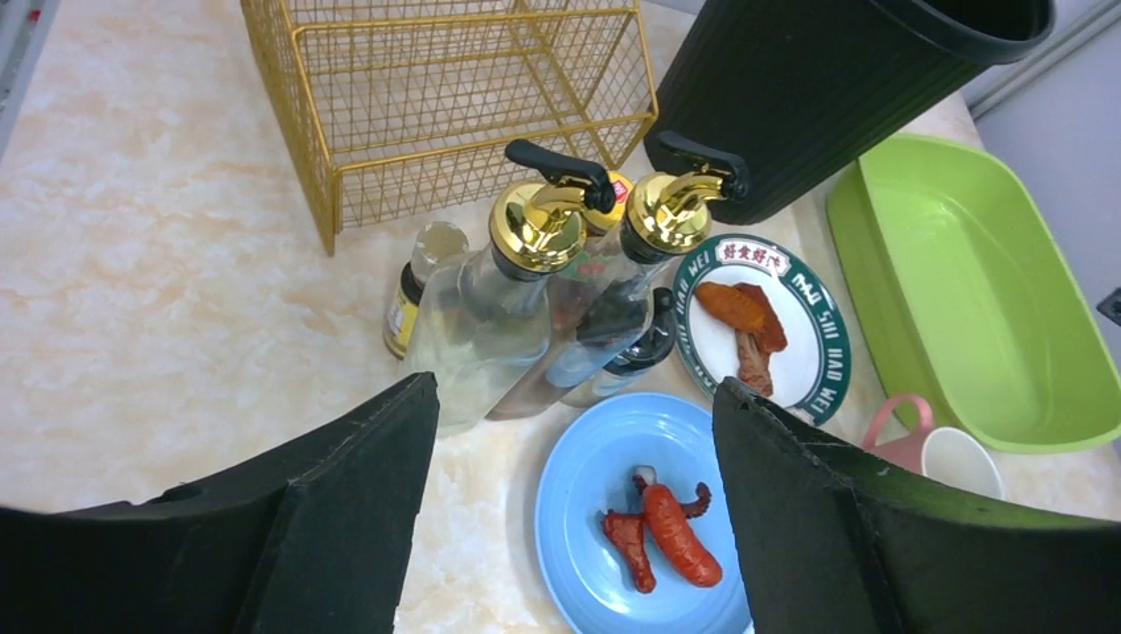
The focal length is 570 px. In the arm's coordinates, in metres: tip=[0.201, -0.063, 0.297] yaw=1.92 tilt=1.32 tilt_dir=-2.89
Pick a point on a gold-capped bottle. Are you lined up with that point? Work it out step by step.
Gold-capped bottle: at (484, 324)
Spot straight below the gripper: (430, 511)
Error right in the picture ≈ -0.007 m (measured parallel to the ground, though from here the point appears right of the landing spot)
Error up in the picture ≈ 0.057 m
Picture right, in the arm's axes = (cos(yaw), sin(yaw)) = (cos(1.92), sin(1.92)) = (-0.342, 0.940)
Picture up, in the arm's axes = (-sin(yaw), cos(yaw)) = (-0.940, -0.342)
Move = error right * picture right + error up * picture up = -0.007 * (-0.342, 0.940) + 0.057 * (-0.940, -0.342) = (-0.051, -0.026) m
New position = tip + move = (0.201, -0.063) + (-0.051, -0.026) = (0.150, -0.089) m
Distance to move = sqrt((-0.051)^2 + (-0.026)^2) = 0.057 m
Lined up (within 0.02 m)? 0.057 >= 0.02, so no
